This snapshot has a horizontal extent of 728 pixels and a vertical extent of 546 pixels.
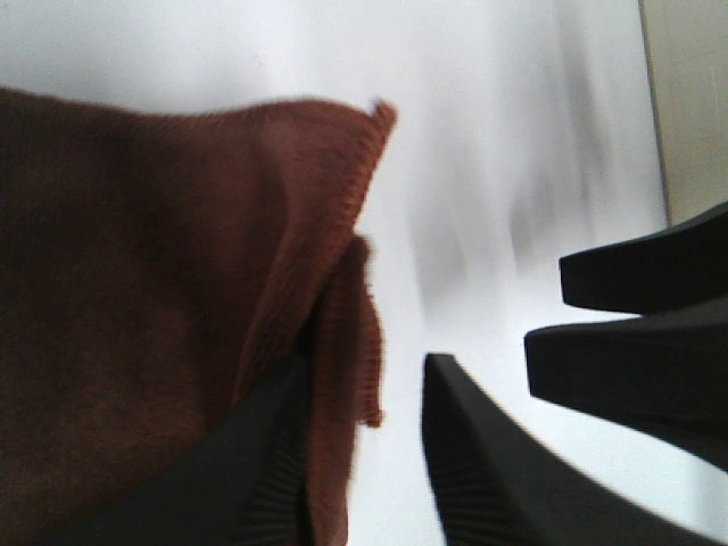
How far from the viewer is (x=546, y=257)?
30.3cm

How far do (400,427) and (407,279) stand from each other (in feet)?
0.207

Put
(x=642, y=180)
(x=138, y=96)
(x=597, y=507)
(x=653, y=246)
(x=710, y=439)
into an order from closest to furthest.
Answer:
(x=597, y=507) < (x=710, y=439) < (x=138, y=96) < (x=653, y=246) < (x=642, y=180)

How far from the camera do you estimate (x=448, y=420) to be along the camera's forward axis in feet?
0.307

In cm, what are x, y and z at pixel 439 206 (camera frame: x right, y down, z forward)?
(3.6, -1.9, 25.7)

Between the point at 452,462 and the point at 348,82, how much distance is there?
0.561 ft

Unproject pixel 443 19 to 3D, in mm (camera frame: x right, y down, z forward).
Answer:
(37, -105, 260)

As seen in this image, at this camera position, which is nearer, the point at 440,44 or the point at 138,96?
the point at 138,96

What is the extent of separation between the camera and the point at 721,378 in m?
0.149

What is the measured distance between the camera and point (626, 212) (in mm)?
350

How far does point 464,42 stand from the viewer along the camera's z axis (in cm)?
26.9

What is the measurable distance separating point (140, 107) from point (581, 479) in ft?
0.537

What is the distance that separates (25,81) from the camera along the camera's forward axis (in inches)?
6.39

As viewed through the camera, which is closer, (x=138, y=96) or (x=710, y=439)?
(x=710, y=439)

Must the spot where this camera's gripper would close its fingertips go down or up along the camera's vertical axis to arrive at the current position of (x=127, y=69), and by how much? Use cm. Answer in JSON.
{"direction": "up", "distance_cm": 8.8}

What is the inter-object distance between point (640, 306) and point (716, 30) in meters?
0.259

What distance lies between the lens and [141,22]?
18.2 cm

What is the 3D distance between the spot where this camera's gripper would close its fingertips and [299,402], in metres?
0.020

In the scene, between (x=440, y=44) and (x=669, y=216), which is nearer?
(x=440, y=44)

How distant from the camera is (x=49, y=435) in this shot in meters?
0.158

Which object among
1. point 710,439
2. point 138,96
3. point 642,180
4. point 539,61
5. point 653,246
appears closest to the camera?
point 710,439

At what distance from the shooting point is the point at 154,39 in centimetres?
18.4

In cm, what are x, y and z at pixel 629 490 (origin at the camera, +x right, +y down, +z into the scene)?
(16.5, 14.9, 34.9)

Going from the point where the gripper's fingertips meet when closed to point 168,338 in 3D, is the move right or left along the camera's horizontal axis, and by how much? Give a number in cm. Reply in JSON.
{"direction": "left", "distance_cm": 6.2}

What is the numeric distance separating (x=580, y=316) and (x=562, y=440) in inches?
2.71

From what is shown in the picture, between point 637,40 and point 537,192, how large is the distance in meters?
0.146

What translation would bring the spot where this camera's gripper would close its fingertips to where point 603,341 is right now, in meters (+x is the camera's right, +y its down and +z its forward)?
(0.073, -0.003, 0.050)
